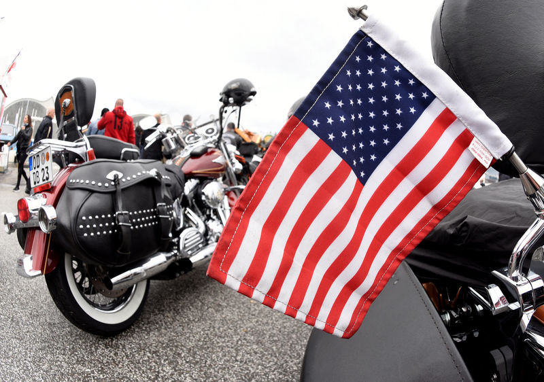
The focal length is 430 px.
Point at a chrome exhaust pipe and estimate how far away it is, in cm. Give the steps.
Location: (154, 267)
Endpoints: (104, 283), (214, 248)
Size in pixels = √((214 − 104)² + (283 − 248)²) = 115 px
Real size ≈ 47.9 cm
Depth = focal length × real size / size in pixels = 430 × 47.9 / 115 = 179.1 cm
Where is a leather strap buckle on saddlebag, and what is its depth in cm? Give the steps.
Location: (164, 224)
Endpoints: (162, 202), (165, 248)
Size in pixels = √((165 − 162)² + (248 − 202)²) = 46 px
Real size ≈ 18.9 cm
Depth = focal length × real size / size in pixels = 430 × 18.9 / 46 = 176.7 cm
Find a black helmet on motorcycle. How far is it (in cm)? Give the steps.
Location: (237, 92)
Endpoints: (219, 99), (254, 86)
Size in pixels = √((254 − 219)² + (99 − 86)²) = 37 px
Real size ≈ 22.6 cm
Depth = focal length × real size / size in pixels = 430 × 22.6 / 37 = 262.6 cm
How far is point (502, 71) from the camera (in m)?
0.873
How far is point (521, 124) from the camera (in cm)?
87.4
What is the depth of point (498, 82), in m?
0.878
